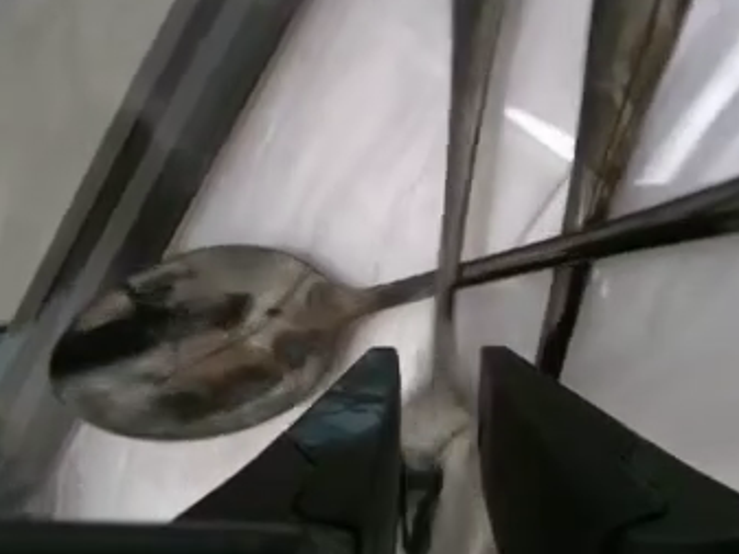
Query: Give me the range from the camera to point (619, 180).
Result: 14.0 cm
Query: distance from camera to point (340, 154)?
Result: 16.4 cm
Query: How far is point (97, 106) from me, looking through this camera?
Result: 19.3 cm
